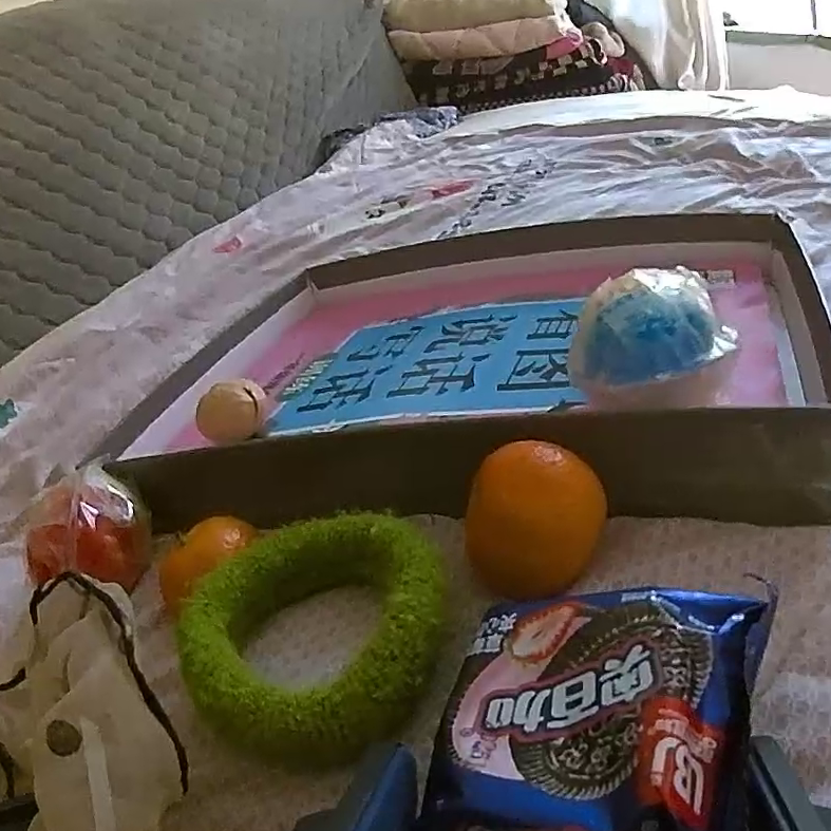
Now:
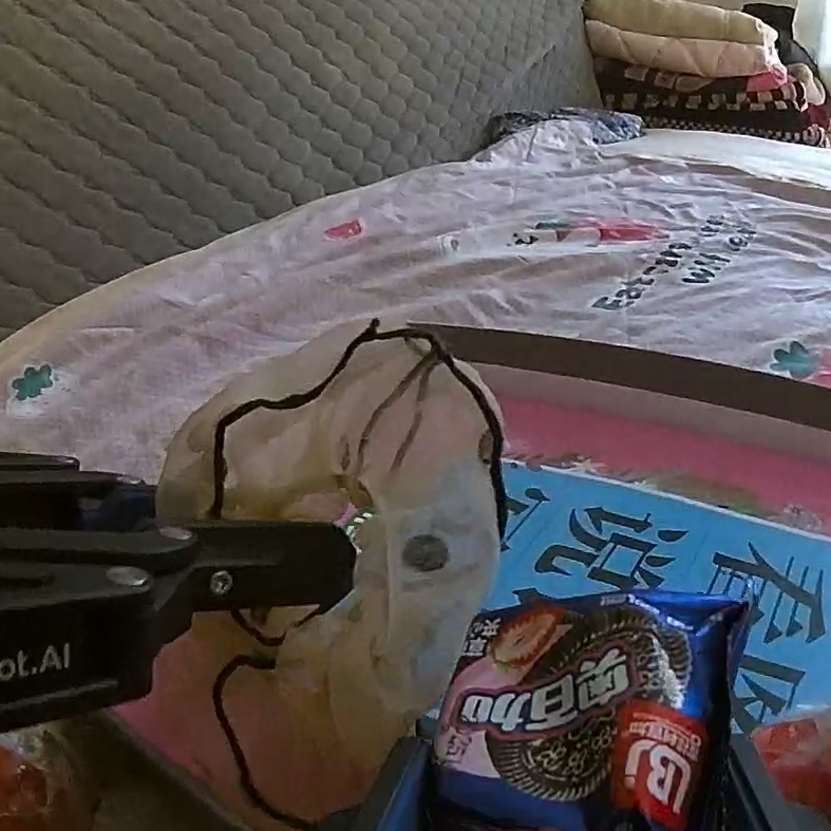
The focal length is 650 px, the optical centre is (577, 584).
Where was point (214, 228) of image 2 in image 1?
[107, 283]
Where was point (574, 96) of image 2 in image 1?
[391, 101]
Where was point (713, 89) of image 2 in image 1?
[516, 65]
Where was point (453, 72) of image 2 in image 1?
[279, 106]
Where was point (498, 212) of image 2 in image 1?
[348, 202]
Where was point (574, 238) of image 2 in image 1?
[414, 202]
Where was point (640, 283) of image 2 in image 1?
[469, 216]
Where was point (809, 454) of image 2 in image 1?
[597, 264]
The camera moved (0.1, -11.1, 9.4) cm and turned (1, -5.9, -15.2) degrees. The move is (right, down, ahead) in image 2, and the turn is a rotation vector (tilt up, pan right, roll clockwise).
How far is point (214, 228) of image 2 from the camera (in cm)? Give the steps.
Match in image 1: (107, 283)
Lens distortion: too large to triangulate
Estimated depth ≈ 64.3 cm
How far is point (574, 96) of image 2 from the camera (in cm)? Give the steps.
Match in image 1: (391, 101)
Lens distortion: too large to triangulate
Estimated depth ≈ 130.6 cm
